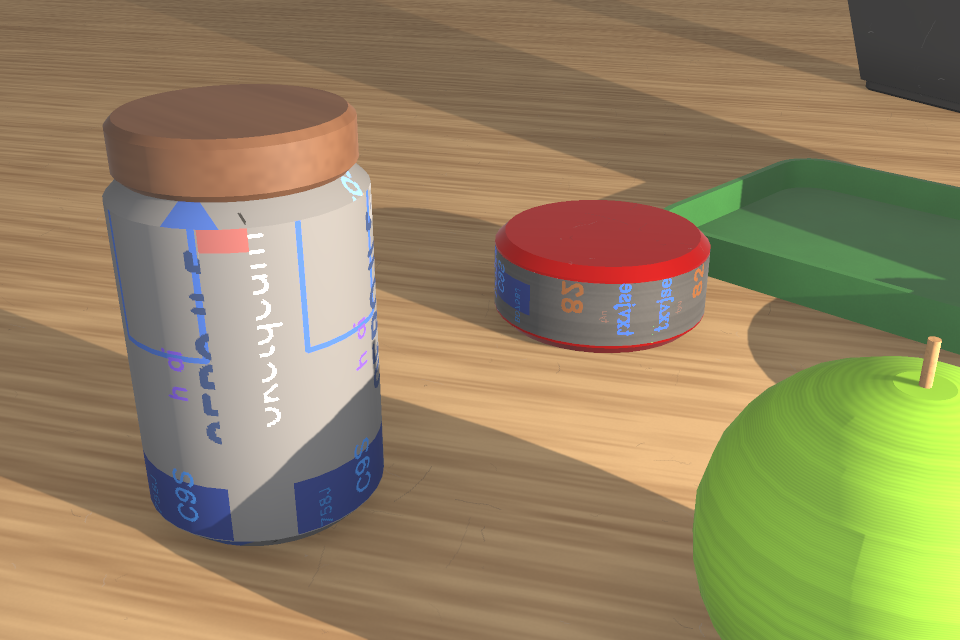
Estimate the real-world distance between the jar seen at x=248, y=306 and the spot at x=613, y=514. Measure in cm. 12.1
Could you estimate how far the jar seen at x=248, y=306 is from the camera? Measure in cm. 24.7
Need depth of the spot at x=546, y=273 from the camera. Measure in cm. 37.9
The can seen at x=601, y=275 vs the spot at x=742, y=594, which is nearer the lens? spot at x=742, y=594
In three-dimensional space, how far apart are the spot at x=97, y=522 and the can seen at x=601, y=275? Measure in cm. 18.7
